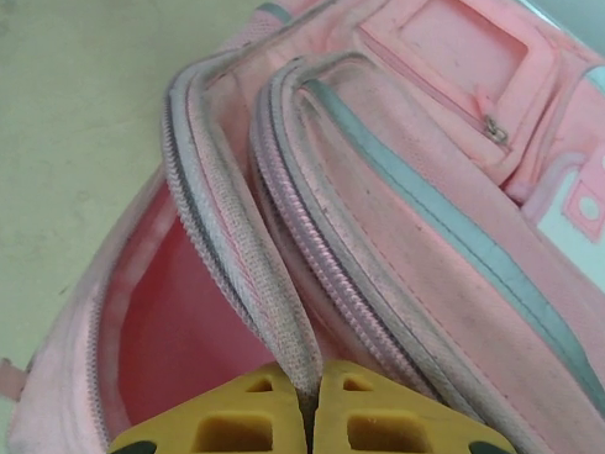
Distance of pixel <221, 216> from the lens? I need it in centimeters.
~9.0 centimeters

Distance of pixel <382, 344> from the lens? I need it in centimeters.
~9.1 centimeters

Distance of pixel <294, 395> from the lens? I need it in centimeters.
~7.7 centimeters

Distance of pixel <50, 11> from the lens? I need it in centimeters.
~36.2 centimeters

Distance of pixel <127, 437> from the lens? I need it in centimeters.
~6.6 centimeters

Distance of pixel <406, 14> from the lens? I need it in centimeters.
~28.2 centimeters

